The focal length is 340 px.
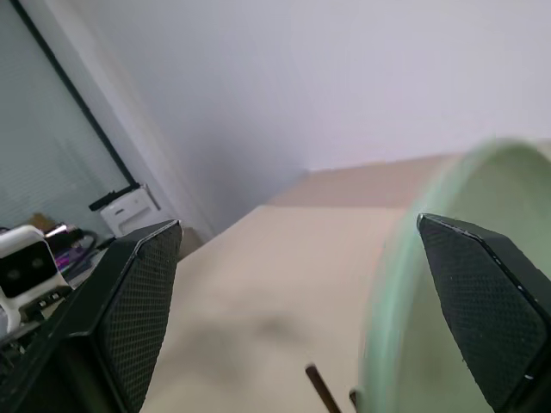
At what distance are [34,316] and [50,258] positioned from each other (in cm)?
4.6

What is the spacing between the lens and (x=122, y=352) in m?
0.06

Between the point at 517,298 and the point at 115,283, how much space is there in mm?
75

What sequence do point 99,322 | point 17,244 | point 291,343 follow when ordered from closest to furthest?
point 99,322 → point 17,244 → point 291,343

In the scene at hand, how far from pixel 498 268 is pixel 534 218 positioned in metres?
0.11

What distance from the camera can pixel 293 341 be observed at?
0.38m

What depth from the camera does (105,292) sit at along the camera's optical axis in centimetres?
6.1

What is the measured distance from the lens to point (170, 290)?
0.09m

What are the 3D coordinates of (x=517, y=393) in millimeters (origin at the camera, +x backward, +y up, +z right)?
(-64, -35, 46)

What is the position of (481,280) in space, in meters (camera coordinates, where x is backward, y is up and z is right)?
(-0.073, -0.015, 0.045)

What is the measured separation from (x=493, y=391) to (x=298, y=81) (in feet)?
2.84

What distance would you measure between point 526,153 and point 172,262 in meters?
0.15

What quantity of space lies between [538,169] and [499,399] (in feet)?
0.39

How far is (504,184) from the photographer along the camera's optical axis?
0.14 meters

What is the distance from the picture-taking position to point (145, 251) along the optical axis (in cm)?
7.5

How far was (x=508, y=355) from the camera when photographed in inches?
2.57

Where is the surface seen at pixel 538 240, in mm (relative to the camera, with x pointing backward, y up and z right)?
(-156, -15, 124)

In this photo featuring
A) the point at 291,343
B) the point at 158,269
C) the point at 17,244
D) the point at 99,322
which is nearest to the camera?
the point at 99,322

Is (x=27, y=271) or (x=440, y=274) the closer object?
(x=440, y=274)

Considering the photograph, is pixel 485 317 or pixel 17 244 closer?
pixel 485 317

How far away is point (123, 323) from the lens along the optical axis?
63 mm

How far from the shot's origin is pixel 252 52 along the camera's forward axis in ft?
2.97

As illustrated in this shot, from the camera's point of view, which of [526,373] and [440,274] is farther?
[440,274]
